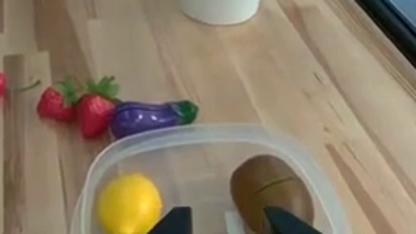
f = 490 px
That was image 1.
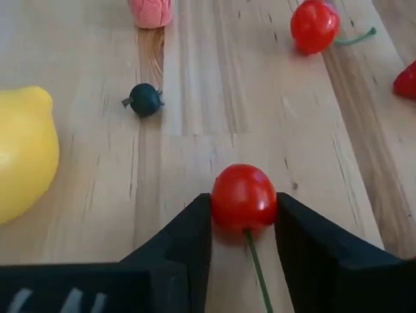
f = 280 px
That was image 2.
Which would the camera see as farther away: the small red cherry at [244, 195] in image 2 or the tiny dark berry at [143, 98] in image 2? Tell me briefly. The tiny dark berry is the more distant one.
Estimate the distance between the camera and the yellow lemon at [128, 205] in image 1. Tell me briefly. Close to 328 mm.
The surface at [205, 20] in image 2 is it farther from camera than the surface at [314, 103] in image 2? Yep.
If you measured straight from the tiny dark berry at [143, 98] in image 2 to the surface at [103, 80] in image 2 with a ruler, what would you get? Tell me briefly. 34 mm
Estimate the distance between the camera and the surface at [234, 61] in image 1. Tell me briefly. Its depth is about 512 mm.
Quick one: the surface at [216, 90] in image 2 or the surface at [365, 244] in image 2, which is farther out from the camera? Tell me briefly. The surface at [216, 90] in image 2.
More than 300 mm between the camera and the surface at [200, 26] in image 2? Nope.
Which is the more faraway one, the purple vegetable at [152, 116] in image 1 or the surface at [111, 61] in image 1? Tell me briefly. Looks like the surface at [111, 61] in image 1.
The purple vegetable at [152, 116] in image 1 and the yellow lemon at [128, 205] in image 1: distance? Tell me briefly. I'd say 100 mm.
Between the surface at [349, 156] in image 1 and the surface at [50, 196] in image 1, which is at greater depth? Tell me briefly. The surface at [349, 156] in image 1 is deeper.
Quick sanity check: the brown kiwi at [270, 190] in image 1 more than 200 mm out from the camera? Yep.
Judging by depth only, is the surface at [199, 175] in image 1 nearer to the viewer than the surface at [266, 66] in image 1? Yep.
